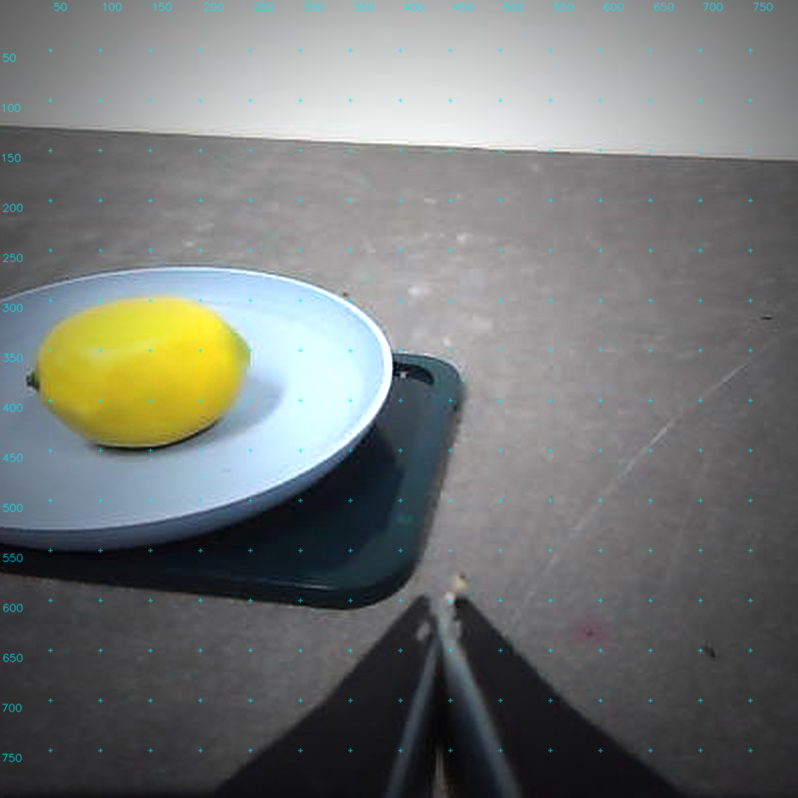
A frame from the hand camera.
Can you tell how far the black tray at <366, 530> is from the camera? 32.3 centimeters.
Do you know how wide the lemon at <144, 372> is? 7.6 centimeters.
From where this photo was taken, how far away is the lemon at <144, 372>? 32.5 centimeters.
